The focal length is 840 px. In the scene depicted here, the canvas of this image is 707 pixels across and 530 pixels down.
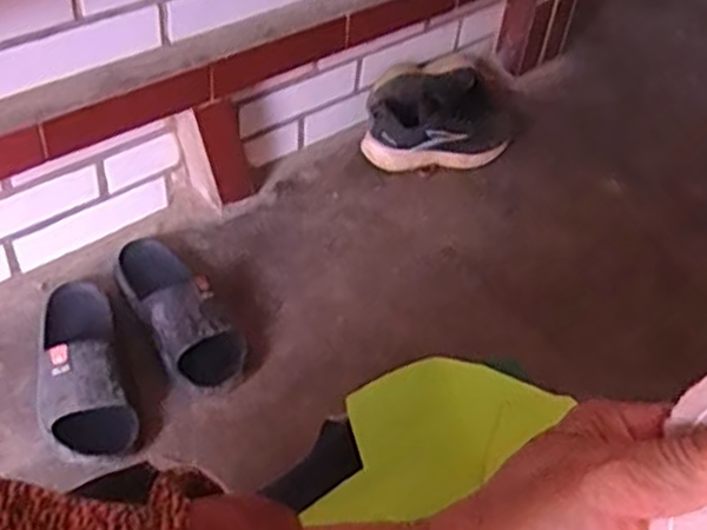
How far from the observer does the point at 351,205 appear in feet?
4.228

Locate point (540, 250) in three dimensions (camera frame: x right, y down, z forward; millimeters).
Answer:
(280, -22, 1265)

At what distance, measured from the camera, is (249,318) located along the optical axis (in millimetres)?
1079

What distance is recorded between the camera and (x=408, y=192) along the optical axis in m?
1.317

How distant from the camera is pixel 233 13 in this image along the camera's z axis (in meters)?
1.089

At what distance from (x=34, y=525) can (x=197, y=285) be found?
0.762m

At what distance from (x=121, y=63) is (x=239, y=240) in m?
0.302

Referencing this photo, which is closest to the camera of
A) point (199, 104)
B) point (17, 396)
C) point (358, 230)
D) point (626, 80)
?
point (17, 396)

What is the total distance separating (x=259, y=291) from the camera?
1127 mm

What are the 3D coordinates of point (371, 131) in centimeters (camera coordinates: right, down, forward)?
(2.9, -21.2, 132.5)

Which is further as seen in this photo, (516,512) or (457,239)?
(457,239)

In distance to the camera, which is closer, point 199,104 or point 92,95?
point 92,95

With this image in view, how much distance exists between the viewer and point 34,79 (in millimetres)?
962

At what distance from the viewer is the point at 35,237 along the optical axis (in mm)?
1085

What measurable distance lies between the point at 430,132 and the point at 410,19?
0.591ft

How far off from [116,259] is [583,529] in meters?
0.966

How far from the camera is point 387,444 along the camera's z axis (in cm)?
36.2

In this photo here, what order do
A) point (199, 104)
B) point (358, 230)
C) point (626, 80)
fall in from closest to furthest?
1. point (199, 104)
2. point (358, 230)
3. point (626, 80)

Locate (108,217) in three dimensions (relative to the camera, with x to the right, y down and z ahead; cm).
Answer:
(-34.2, -6.7, 115.5)

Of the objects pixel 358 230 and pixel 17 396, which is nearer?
pixel 17 396

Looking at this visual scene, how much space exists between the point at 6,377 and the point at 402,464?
77.9cm

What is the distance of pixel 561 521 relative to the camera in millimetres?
240

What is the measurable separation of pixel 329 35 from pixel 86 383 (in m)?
0.576
